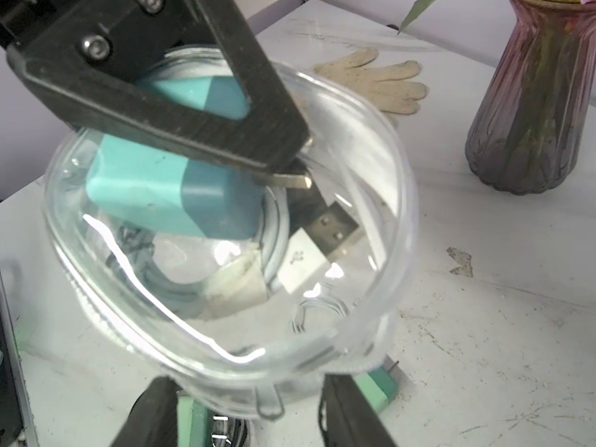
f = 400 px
- From the fingertips, how far forward (along the gripper axis) is the vase?
- Approx. 30.8 cm.
- For the next grasp on the vase, shift left or shift right?
- Right.
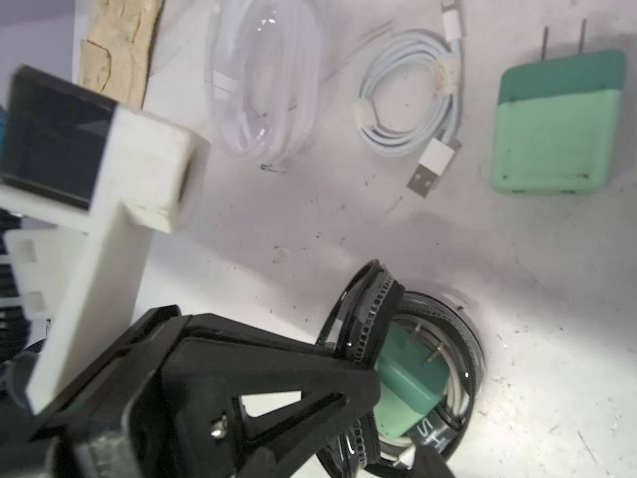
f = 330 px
- From the fingertips, how far forward (along the gripper axis) is the green adapter @ column 558, row 96?
- Approx. 7.7 cm.
- For the next grasp on the green adapter @ column 558, row 96, shift left or shift right?
- Right.
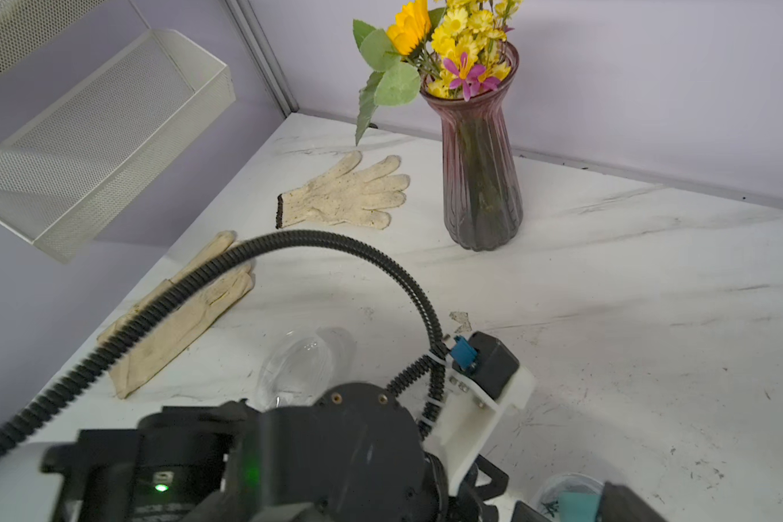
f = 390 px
- From the fingertips, how far forward (along the gripper axis) is the dark ribbed vase?
- Approx. 39.8 cm.
- For the next grasp on the dark ribbed vase, shift left or shift right?
- Right.
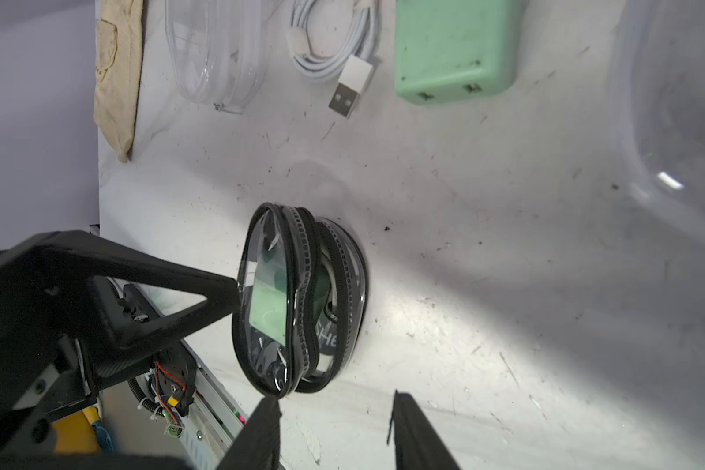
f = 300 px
- From the fingertips, how far forward (along the gripper axis) is the green adapter?
- Approx. 5.9 cm.
- For the next grasp on the green adapter, shift left or shift right?
- Right.
